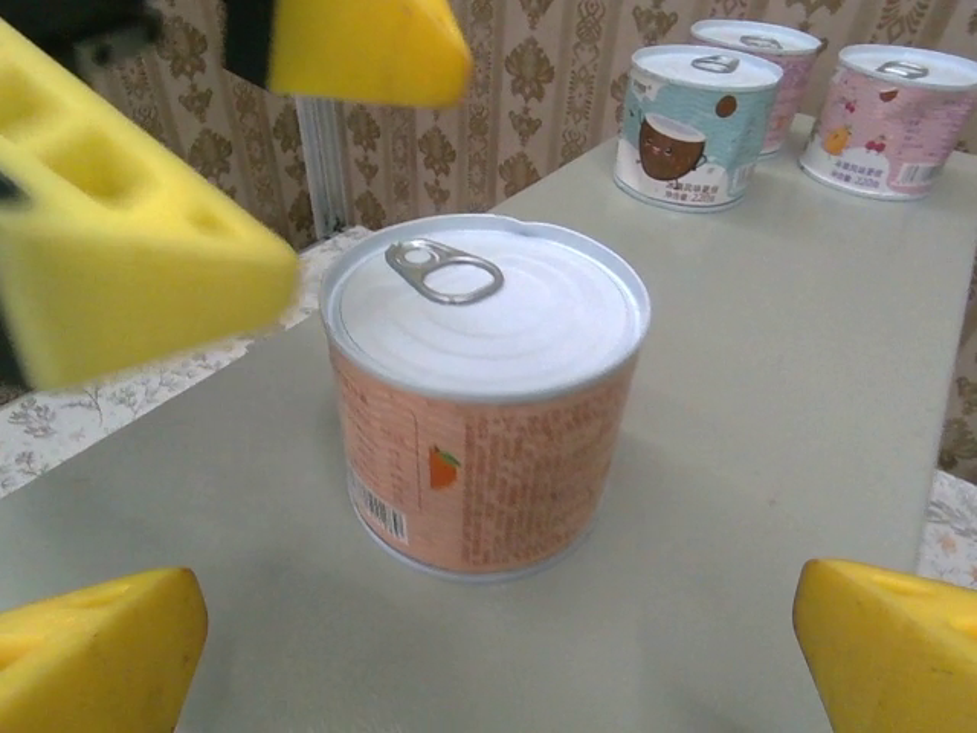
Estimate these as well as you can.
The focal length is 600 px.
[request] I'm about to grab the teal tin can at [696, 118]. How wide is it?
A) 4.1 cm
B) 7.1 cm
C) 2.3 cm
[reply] B
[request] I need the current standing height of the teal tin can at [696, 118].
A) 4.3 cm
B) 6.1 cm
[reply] B
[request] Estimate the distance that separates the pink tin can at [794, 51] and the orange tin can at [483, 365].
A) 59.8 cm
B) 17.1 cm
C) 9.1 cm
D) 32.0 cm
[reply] D
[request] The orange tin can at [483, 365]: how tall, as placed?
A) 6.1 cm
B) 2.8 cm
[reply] A
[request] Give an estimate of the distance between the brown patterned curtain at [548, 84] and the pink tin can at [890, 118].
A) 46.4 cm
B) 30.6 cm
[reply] A
